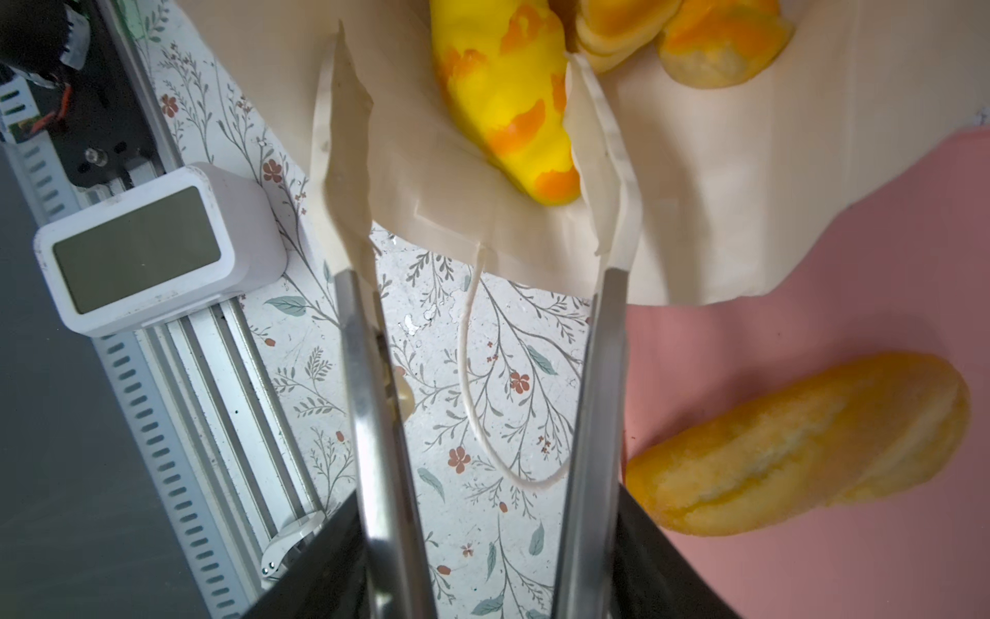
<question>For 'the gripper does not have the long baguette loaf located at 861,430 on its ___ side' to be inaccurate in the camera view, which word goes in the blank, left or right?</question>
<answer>Right.</answer>
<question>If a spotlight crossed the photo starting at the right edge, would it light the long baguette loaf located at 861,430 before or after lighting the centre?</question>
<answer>Before.</answer>
